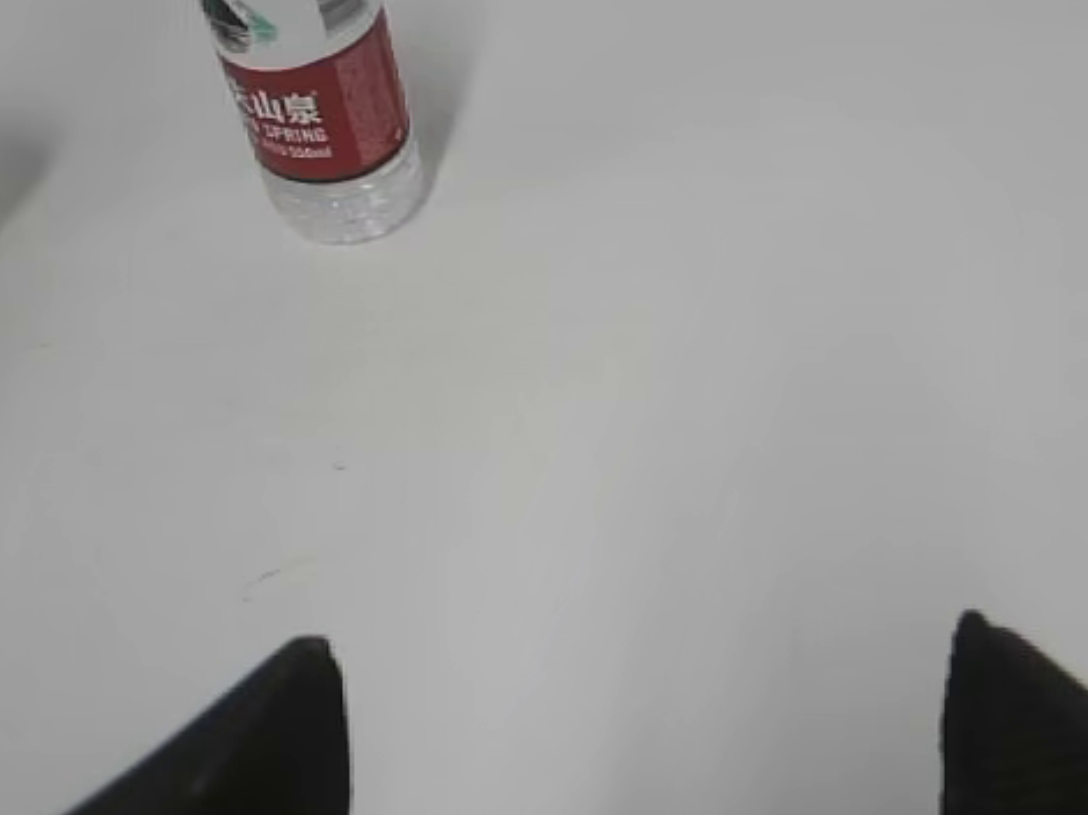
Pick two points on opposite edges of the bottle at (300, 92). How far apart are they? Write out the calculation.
True size ≈ 6.1 cm
Edge pixels: (238, 111), (396, 63)
Size in pixels = √((396 − 238)² + (111 − 63)²) = 165 px
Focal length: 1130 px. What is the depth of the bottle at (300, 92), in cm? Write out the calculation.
Depth = focal length × true size ÷ size in pixels = 1130 × 6.1 ÷ 165 = 41.8 cm
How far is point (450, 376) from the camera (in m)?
0.43
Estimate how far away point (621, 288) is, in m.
0.45
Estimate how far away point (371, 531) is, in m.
0.39
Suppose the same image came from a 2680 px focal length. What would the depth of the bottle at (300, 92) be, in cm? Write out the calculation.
Depth = focal length × true size ÷ size in pixels = 2680 × 6.1 ÷ 165 = 99.1 cm
